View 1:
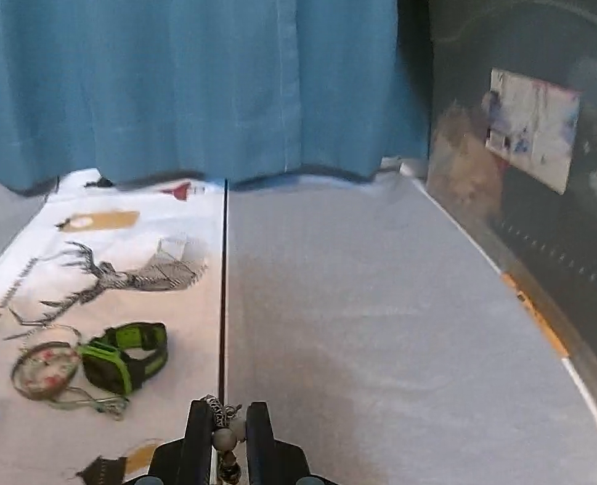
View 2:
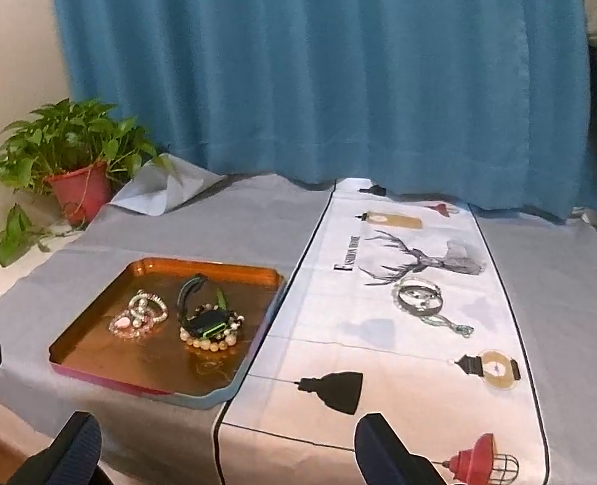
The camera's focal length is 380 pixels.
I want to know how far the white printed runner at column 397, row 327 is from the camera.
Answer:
about 43.3 centimetres
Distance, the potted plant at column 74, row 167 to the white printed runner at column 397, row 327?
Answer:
about 72.4 centimetres
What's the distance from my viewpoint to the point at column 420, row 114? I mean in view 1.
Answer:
about 64.0 centimetres
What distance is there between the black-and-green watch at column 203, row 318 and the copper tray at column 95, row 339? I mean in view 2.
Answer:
about 15.0 centimetres
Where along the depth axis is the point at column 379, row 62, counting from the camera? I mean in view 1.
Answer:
about 52.8 centimetres
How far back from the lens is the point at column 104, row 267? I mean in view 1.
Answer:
about 38.6 centimetres
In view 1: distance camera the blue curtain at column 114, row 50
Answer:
about 45.6 centimetres
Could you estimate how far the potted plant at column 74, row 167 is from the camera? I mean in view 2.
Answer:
about 72.4 centimetres
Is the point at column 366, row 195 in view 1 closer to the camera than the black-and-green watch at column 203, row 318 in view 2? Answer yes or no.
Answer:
no
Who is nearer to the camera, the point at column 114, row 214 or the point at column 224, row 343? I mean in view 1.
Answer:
the point at column 224, row 343
